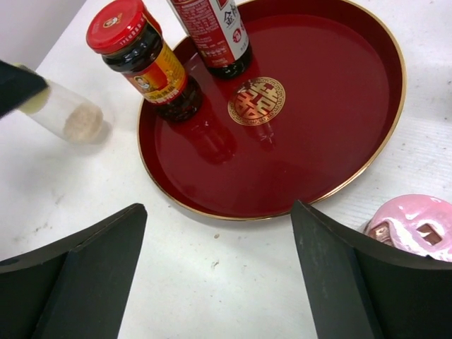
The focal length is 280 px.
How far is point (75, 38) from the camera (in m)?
0.56
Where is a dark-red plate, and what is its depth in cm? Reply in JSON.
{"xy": [327, 68], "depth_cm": 31.3}
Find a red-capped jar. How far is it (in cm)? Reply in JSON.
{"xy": [123, 33], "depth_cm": 24.3}
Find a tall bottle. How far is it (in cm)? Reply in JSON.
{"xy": [212, 22], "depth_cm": 28.3}
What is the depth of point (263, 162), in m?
0.29
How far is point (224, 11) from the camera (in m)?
0.28
